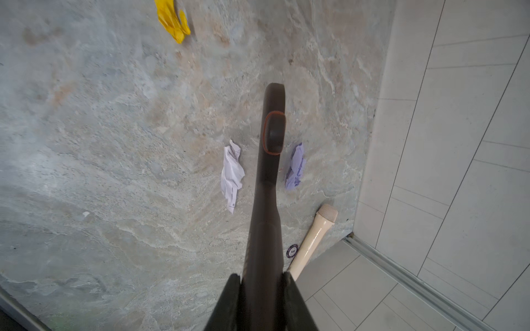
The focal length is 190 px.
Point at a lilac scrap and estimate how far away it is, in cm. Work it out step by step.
Position in the image: (295, 169)
Edge pixels: (290, 189), (303, 144)
Size in the image = √((303 − 290)² + (189 − 144)²) = 47 px
Physical size ≈ 9.2 cm
Distance from the camera = focal length × physical size / size in the image = 190 × 9.2 / 47 = 37.2 cm
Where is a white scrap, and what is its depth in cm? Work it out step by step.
Position in the image: (232, 174)
Edge pixels: (228, 210), (236, 144)
Size in the image = √((236 − 228)² + (210 − 144)²) = 66 px
Physical size ≈ 11.5 cm
Distance from the camera = focal length × physical size / size in the image = 190 × 11.5 / 66 = 33.1 cm
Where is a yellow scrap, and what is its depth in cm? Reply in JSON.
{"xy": [172, 20], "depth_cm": 19.3}
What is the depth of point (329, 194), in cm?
50.4
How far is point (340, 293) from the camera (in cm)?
56.7
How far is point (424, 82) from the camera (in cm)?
41.0
